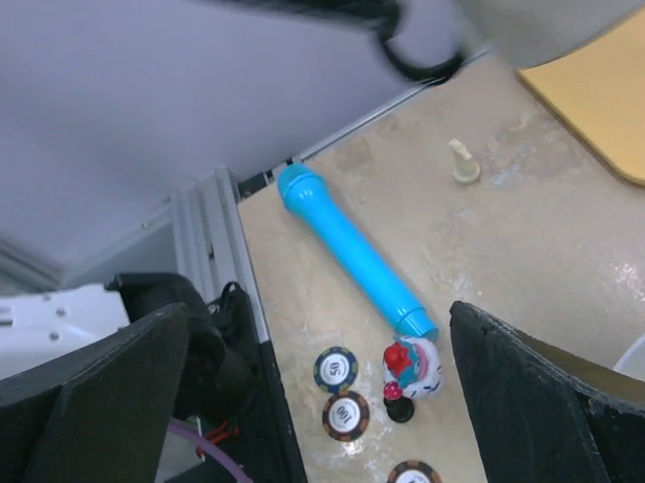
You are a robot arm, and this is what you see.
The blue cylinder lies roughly 0.314 meters from the fingertips.
